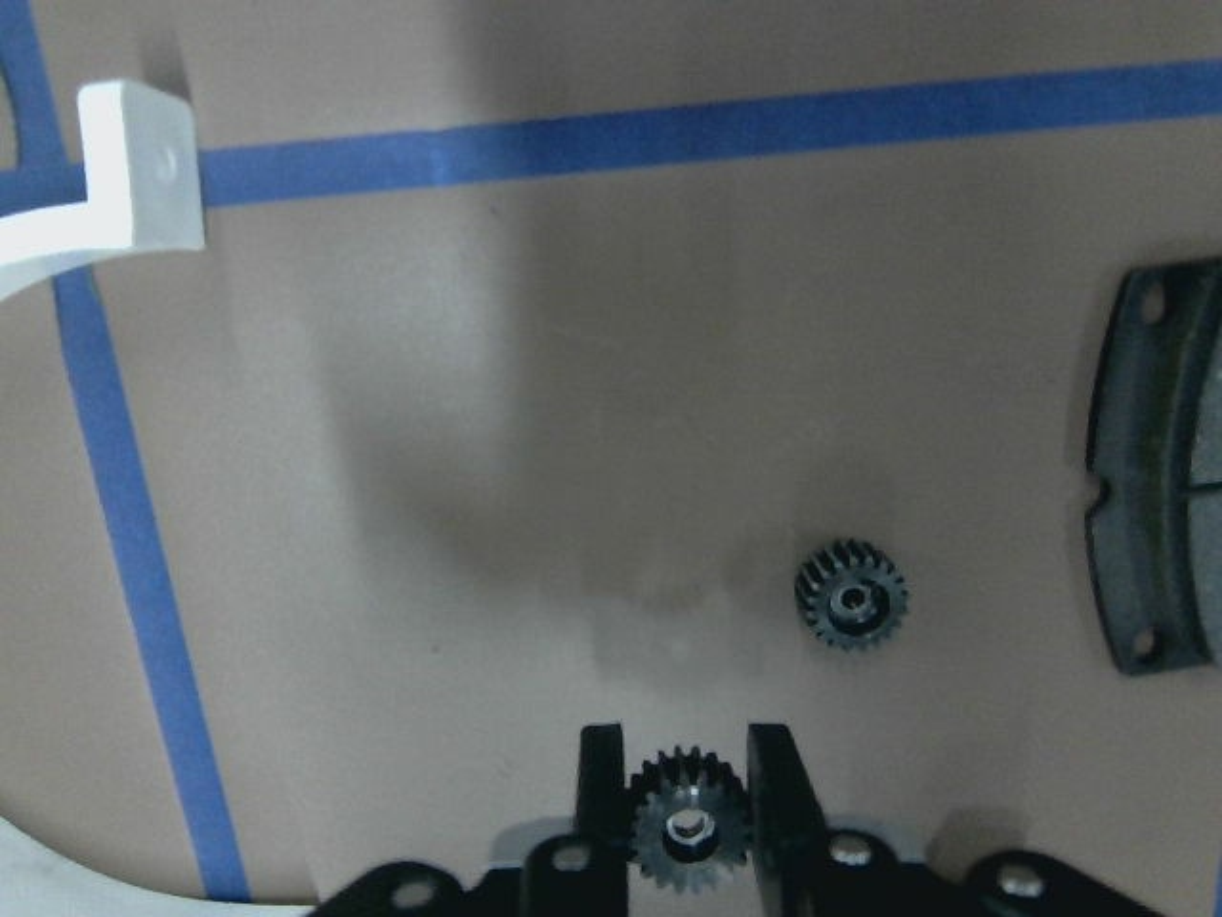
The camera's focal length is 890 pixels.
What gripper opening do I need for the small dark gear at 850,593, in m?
Roughly 0.021 m.
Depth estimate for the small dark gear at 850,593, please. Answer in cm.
Around 18.8 cm.
